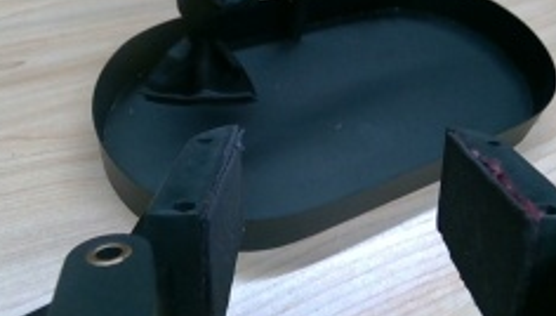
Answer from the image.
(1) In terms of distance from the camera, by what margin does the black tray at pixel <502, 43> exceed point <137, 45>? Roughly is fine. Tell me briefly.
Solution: Depth difference is 8cm.
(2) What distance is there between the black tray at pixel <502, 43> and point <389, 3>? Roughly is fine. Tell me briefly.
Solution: approx 9cm
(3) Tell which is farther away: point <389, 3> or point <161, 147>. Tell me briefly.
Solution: Point <389, 3>, by depth.
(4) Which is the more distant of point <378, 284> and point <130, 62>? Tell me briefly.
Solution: Point <130, 62> is the farther one.
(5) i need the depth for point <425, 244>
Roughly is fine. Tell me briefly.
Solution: 27cm from the camera.
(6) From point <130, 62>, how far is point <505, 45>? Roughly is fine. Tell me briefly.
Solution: The distance is about 27cm.
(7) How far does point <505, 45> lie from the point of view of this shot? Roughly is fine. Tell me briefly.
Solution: Depth: 37cm.
